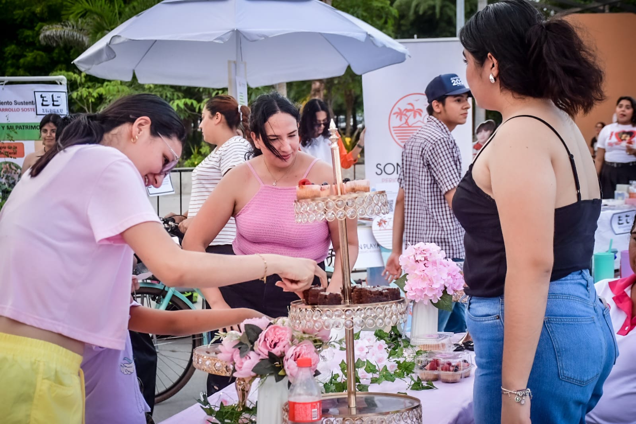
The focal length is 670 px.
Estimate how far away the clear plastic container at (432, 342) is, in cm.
261.5
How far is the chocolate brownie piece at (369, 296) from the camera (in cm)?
170.2
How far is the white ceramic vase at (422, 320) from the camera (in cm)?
276.4
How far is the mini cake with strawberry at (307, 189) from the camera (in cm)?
167.7
